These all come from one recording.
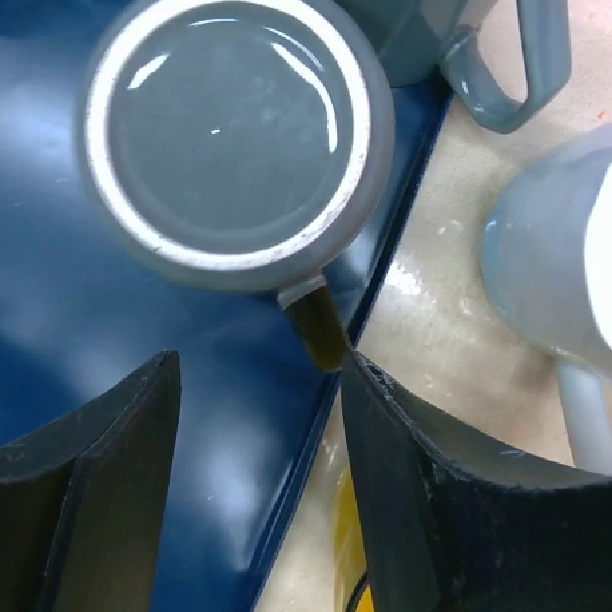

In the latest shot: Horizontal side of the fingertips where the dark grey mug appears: right
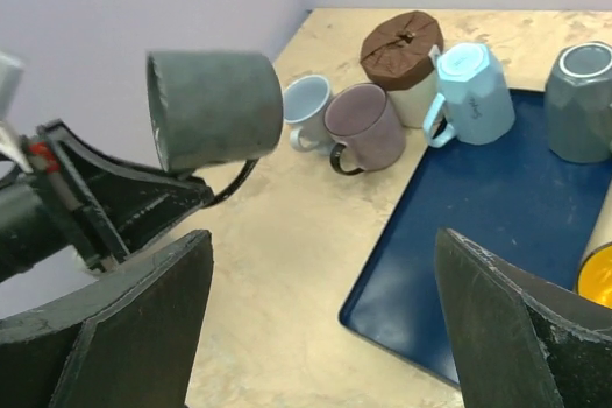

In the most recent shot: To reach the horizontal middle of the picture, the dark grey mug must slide left.
